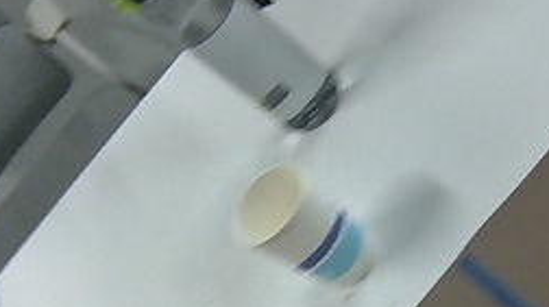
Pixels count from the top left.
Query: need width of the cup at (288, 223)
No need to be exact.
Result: Somewhere near 6 cm.
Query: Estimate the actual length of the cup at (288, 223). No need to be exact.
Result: About 12 cm.
